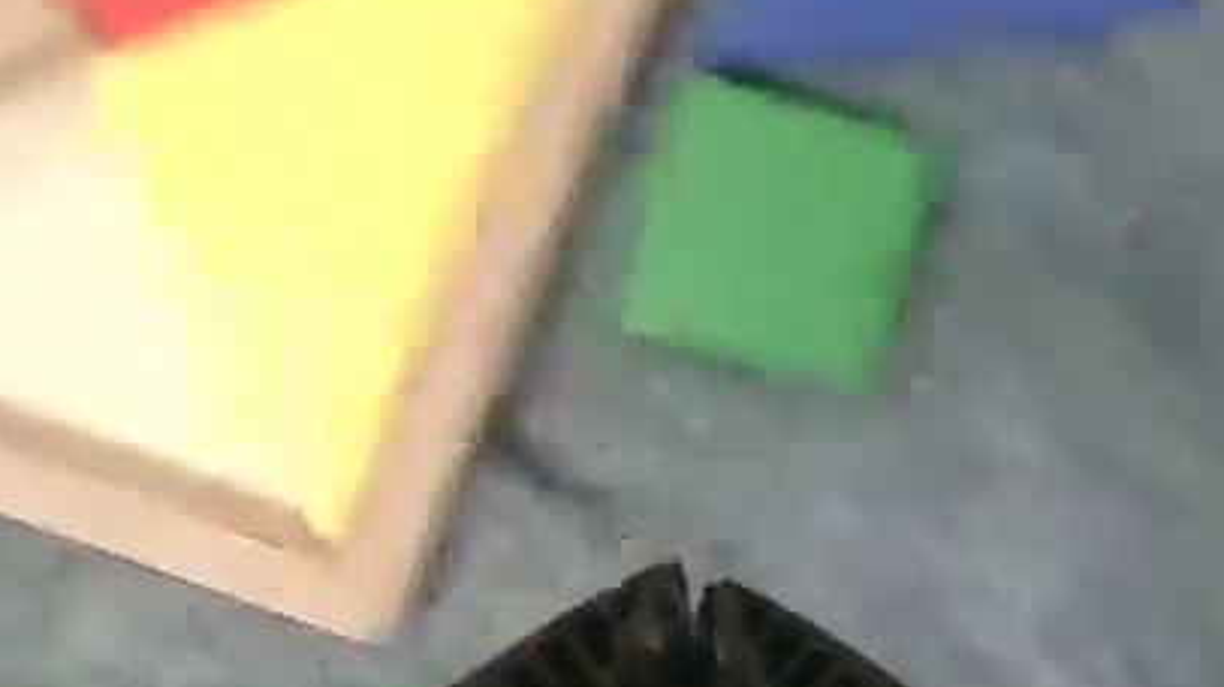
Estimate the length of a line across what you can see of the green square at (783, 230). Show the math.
True size ≈ 3.7 cm
Edge pixels: (641, 191), (911, 266)
Size in the image = √((911 - 641)² + (266 - 191)²) = 280 px
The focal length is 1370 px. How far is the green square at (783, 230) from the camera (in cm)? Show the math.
Distance = focal length · true size / size in the image = 1370 · 3.7 / 280 = 18.1 cm
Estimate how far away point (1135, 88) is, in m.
0.184
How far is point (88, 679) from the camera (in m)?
0.195
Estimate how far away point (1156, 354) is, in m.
0.190
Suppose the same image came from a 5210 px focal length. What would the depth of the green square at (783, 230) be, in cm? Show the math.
Distance = focal length · true size / size in the image = 5210 · 3.7 / 280 = 68.8 cm
